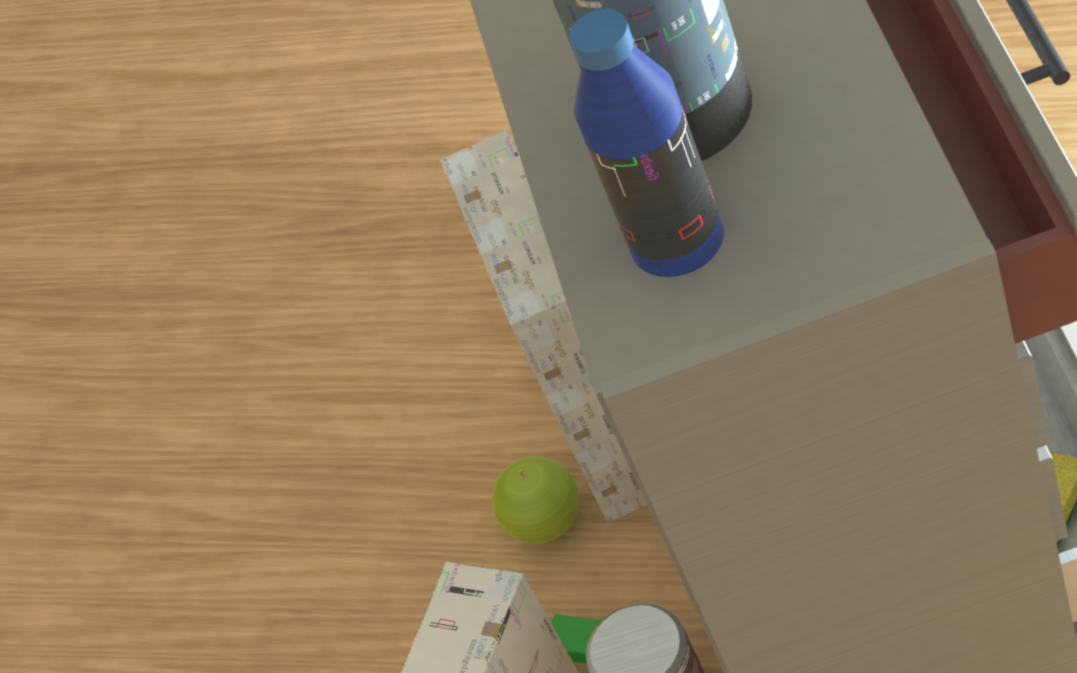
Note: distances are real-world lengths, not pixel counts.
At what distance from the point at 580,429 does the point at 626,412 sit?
507 millimetres

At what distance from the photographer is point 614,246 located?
1234mm

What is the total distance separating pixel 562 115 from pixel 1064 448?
48.5cm

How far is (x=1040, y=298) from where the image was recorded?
121.9cm

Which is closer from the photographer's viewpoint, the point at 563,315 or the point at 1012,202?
the point at 1012,202

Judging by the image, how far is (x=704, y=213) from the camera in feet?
3.891

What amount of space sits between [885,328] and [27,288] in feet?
3.903

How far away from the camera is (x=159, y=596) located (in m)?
1.870

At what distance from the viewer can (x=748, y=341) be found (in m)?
1.166

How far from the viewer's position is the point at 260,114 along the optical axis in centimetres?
220.6

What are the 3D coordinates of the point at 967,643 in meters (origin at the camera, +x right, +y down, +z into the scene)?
(0.279, 0.199, 1.433)

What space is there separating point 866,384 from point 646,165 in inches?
7.22

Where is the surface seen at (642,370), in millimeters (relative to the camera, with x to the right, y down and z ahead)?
(55, 18, 1174)

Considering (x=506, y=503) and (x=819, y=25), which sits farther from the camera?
(x=506, y=503)

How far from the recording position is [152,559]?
6.223 ft

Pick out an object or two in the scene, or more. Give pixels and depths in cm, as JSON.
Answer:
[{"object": "bottle", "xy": [643, 150], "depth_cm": 113.0}]

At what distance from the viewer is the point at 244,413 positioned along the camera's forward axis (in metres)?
1.969

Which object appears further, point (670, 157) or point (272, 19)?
point (272, 19)
